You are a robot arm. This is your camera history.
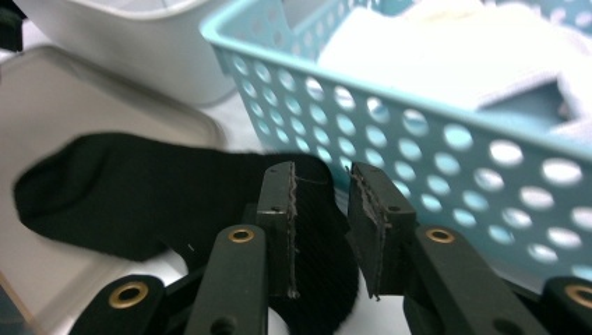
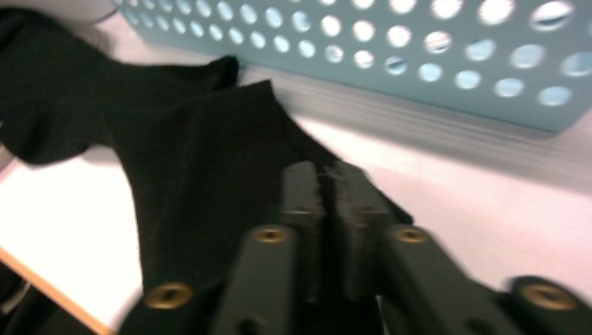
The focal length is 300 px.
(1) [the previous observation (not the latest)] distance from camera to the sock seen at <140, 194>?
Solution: 7.4 inches.
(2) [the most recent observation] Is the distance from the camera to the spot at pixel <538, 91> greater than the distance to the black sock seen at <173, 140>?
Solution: No.
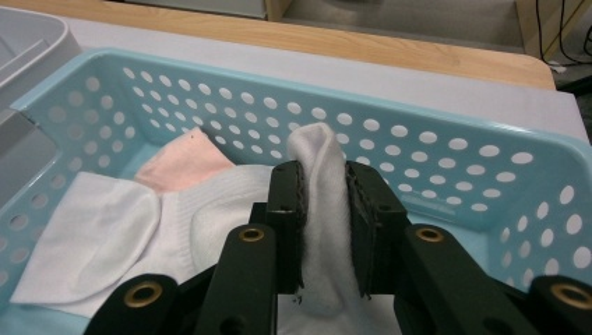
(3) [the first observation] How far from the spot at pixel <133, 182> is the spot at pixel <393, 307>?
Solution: They're about 6.6 inches apart.
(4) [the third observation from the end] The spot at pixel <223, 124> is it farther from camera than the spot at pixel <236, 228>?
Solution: Yes.
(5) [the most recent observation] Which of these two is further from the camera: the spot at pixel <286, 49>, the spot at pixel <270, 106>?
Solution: Farther: the spot at pixel <286, 49>
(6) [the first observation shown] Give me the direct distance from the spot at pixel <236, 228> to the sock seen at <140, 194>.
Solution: That's roughly 5.6 inches.
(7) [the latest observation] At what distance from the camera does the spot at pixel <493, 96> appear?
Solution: Maybe 10.7 inches.
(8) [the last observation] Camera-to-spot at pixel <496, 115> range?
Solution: Approximately 10.2 inches.
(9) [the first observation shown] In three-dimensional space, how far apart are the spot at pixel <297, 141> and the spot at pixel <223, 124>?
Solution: About 3.1 inches apart.
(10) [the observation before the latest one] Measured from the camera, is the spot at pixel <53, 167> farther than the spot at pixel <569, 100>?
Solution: Yes.
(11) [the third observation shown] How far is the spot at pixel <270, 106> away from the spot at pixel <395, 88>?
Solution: About 6.2 inches.
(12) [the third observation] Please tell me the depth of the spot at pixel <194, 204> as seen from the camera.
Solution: Its depth is about 7.5 inches.
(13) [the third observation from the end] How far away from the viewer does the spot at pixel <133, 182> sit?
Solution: Estimated at 7.7 inches.
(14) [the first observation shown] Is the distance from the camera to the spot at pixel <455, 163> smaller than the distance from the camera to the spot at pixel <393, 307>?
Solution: Yes.
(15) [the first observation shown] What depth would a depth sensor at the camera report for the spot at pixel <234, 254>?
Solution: The spot at pixel <234, 254> sits about 2.5 inches away.
